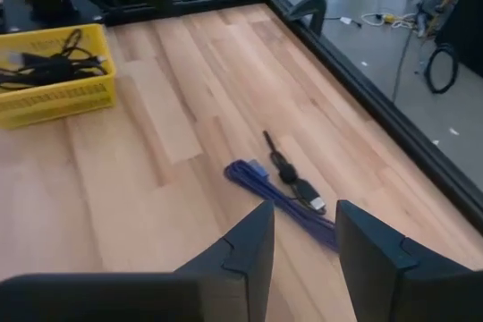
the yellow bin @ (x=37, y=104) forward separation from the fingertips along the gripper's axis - 23.7 cm
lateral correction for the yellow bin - left 29.0 cm
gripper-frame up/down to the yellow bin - up 0.2 cm
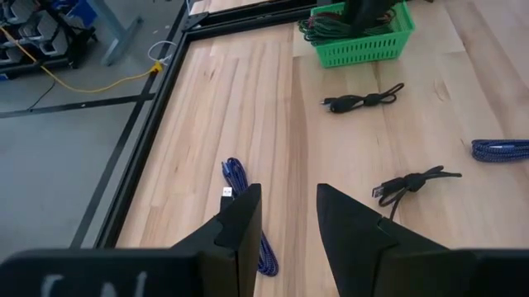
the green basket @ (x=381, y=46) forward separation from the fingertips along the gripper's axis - 35.7 cm
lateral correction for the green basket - right 17.0 cm
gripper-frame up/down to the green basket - up 6.7 cm
